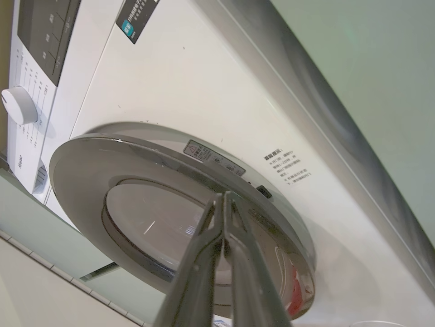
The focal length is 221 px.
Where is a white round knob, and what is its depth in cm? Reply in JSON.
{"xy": [19, 105], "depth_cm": 30.4}
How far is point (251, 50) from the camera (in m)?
0.181
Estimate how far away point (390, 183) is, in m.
0.242
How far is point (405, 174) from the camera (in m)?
0.215
